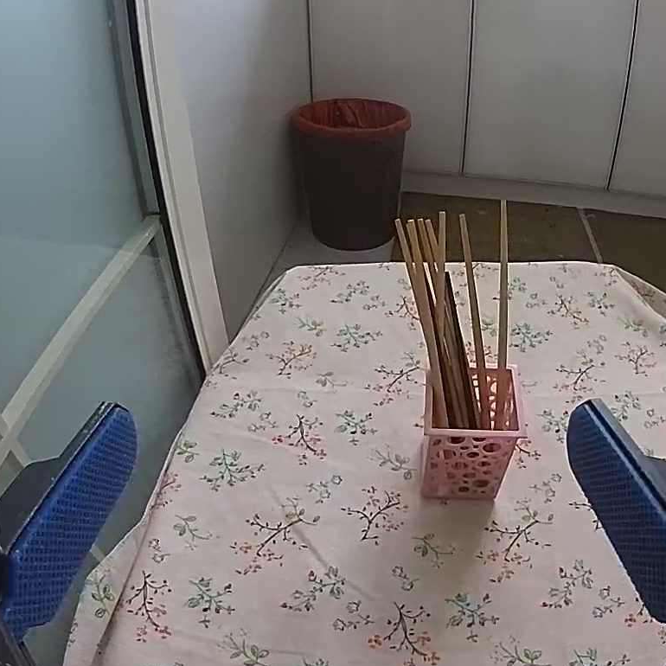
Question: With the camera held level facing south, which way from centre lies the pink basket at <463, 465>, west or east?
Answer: west

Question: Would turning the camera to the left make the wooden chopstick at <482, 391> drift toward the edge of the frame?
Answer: yes

